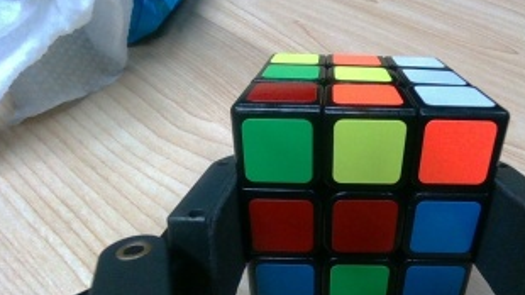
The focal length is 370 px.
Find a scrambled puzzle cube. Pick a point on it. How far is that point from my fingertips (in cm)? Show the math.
Where the fingertips would meet: at (348, 192), depth ≈ 11.2 cm
Scrambled puzzle cube: at (368, 187), depth ≈ 8.0 cm
Forward = object depth − fingertip depth = 8.0 − 11.2 = -3.2 cm
Right of the fingertips ≈ 0.2 cm
Down from the fingertips ≈ -0.3 cm
Straight-line distance = √(forward² + right² + down²) = √((-3.2)² + 0.2² + (-0.3)²) = 3.2 cm
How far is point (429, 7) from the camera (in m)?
0.251
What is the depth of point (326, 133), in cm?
7.4
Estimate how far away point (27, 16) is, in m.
0.138
